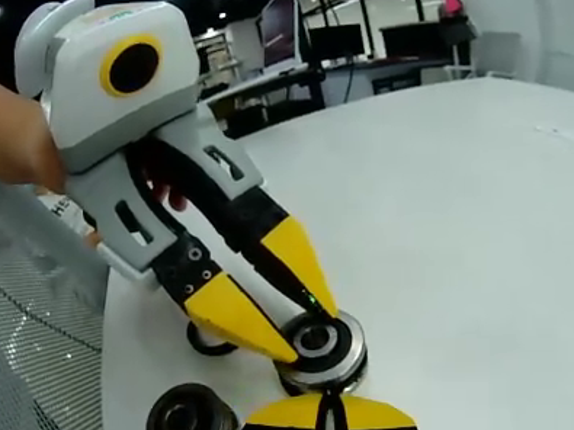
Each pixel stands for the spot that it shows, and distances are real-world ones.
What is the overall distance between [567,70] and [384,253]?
1.127 meters

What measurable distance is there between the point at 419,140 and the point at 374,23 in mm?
3410

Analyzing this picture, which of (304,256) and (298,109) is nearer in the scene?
(304,256)

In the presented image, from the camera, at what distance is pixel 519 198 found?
0.202 meters

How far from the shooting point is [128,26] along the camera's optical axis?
3.68 inches

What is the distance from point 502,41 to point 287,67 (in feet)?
5.694

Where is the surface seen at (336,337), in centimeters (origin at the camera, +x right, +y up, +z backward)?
(2.0, -5.2, -12.2)

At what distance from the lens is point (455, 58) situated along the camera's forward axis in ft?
5.478

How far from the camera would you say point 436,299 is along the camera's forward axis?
5.78 inches

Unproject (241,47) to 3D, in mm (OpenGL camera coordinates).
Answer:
(-738, 2486, -4052)

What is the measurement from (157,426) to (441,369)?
0.425ft

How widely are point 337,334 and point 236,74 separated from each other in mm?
3870

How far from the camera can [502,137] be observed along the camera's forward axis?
1.060 feet

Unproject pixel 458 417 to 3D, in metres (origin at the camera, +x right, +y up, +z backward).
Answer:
(0.066, -0.081, -0.089)

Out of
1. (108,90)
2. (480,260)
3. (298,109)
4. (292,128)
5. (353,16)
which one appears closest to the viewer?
(108,90)

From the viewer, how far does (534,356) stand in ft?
0.313

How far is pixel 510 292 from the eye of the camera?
0.432 feet

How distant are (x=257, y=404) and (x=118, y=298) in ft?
0.571

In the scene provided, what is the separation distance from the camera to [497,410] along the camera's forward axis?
8.4 cm

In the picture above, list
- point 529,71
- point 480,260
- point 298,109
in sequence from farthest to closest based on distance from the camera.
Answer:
point 298,109, point 529,71, point 480,260

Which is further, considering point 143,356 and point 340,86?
point 340,86

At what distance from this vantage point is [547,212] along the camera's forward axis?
6.94 inches

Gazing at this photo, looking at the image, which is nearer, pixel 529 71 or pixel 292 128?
pixel 292 128
